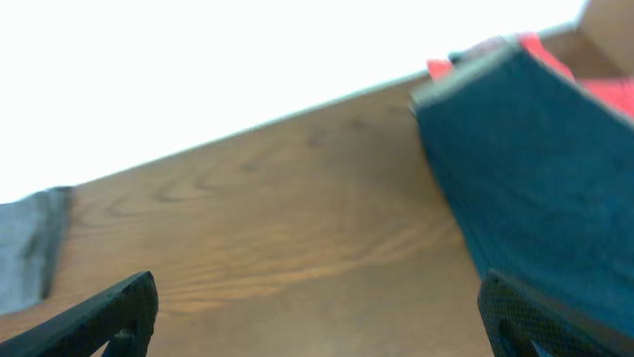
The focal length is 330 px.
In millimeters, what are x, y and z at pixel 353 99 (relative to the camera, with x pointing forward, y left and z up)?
(673, -75, 163)

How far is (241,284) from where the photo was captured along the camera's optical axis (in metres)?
0.538

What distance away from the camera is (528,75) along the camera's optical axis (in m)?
0.518

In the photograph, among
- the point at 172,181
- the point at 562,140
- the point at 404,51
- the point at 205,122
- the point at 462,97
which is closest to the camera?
the point at 562,140

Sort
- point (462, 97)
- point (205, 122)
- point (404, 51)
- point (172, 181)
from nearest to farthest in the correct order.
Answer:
point (462, 97)
point (404, 51)
point (205, 122)
point (172, 181)

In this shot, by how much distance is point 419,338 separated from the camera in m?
0.435

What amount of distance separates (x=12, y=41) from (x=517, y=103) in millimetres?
753

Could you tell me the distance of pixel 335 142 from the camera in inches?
24.87

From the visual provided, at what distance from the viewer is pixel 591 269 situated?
42.0 centimetres

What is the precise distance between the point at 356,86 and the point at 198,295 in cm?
47.8

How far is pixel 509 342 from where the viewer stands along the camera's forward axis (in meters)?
0.082

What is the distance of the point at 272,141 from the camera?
2.210 feet

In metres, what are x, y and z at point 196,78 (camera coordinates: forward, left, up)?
(0.560, 0.209, 0.173)

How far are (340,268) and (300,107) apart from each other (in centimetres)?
32.8

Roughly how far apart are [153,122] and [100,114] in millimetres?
88

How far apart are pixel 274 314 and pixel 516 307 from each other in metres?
0.473

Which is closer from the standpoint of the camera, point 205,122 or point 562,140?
point 562,140

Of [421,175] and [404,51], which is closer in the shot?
[421,175]

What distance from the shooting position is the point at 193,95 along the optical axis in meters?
0.587

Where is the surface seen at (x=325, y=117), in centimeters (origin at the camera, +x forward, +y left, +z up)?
(66.8, -1.6, 12.4)

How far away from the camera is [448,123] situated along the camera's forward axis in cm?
54.2

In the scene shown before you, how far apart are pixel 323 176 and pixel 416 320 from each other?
0.917 ft
